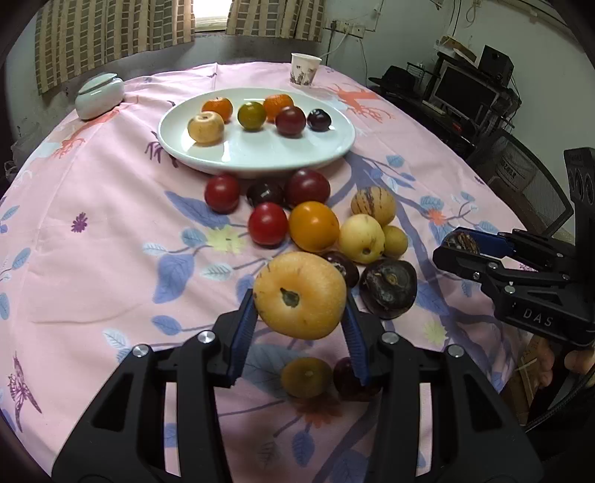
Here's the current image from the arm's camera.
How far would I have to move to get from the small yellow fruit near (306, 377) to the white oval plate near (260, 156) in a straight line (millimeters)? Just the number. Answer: 221
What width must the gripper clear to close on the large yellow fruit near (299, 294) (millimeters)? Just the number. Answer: 43
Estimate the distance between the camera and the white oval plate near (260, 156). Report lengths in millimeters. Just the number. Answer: 244
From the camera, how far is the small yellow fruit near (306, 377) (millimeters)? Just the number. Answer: 103
